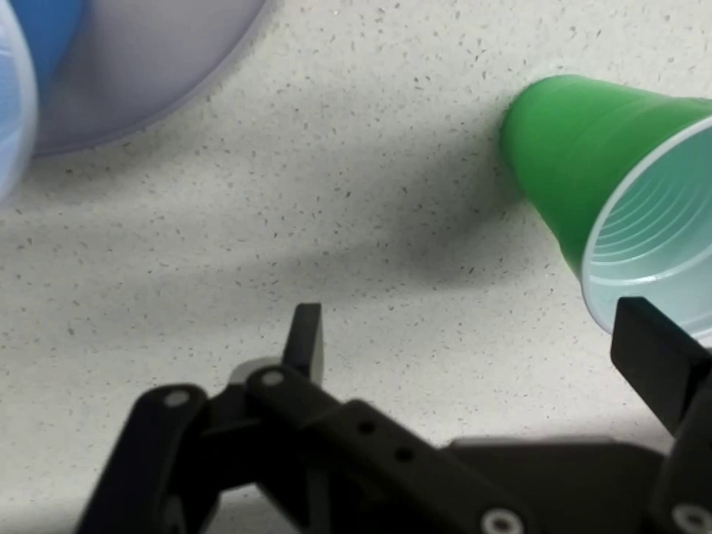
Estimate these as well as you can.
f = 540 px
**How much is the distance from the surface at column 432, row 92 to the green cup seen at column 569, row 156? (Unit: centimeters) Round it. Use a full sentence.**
Going straight from the surface at column 432, row 92 to the green cup seen at column 569, row 156 covers 8 centimeters.

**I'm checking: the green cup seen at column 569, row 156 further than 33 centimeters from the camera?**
Nope

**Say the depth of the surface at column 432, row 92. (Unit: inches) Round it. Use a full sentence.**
From the lens, the surface at column 432, row 92 is about 10 inches away.

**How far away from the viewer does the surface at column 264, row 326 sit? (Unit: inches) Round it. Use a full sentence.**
From where the picture was taken, the surface at column 264, row 326 is about 12 inches away.

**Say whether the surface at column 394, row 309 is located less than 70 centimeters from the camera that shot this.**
Yep

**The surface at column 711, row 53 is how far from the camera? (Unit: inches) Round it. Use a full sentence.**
In this image, the depth of the surface at column 711, row 53 is roughly 11 inches.

